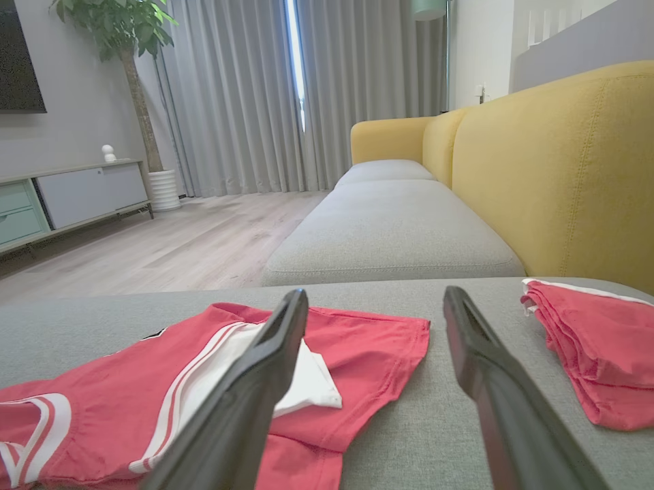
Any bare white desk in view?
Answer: no
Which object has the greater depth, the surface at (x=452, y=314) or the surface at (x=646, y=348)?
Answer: the surface at (x=646, y=348)
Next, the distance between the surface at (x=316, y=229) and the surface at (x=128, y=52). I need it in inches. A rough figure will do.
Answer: 125 inches
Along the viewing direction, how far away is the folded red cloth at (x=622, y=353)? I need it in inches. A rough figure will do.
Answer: 9 inches
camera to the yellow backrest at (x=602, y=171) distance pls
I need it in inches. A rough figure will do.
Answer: 19 inches
